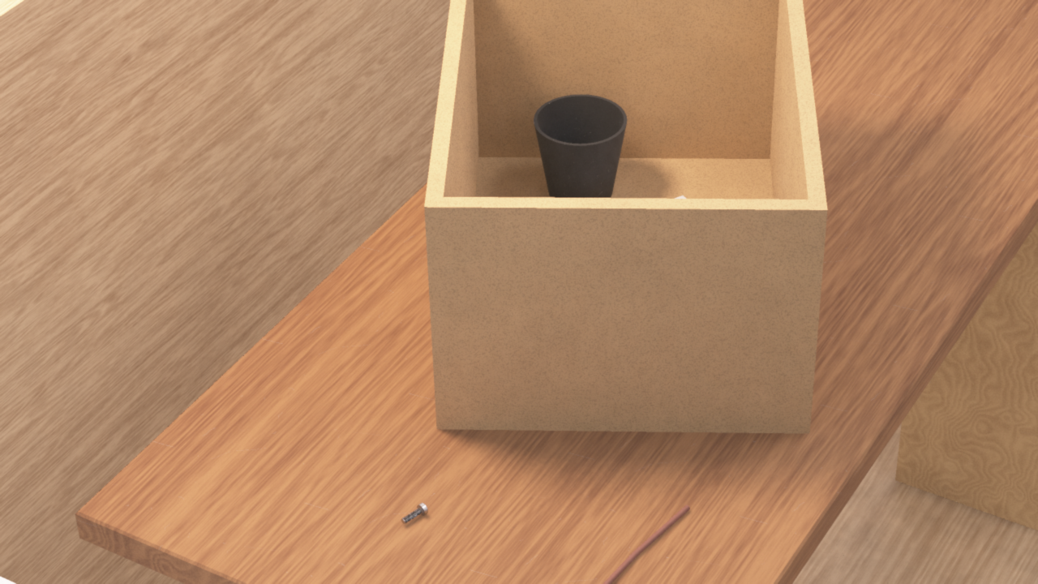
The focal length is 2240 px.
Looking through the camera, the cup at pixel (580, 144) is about 6.5 ft away.
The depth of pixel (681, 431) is 5.9 ft.
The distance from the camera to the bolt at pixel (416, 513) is 5.6 ft.
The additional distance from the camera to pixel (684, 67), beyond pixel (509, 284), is 1.1 ft.
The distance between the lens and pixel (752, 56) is 6.7 ft.
